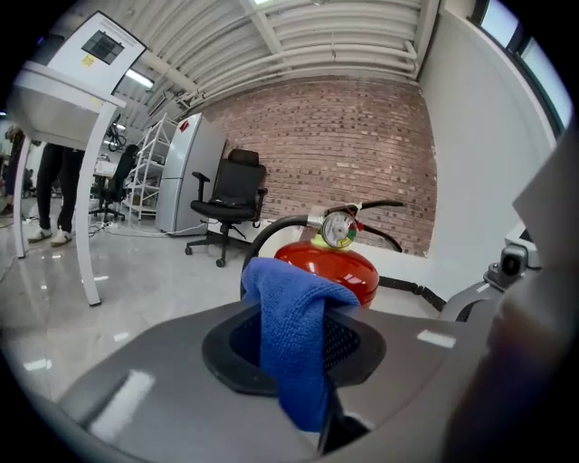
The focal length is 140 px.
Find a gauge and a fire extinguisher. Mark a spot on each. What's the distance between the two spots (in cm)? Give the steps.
Gauge: at (338, 229), depth ≈ 13.0 cm
Fire extinguisher: at (327, 256), depth ≈ 12.8 cm
Gap in the image plane ≈ 2.9 cm
Depth gap = 13.0 − 12.8 = 0.2 cm
Distance = √(gap in the image plane² + depth gap²) = √(2.9² + 0.2²) = 2.9 cm
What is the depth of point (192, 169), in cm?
132.7
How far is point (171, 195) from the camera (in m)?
1.25
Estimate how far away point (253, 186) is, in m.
1.41
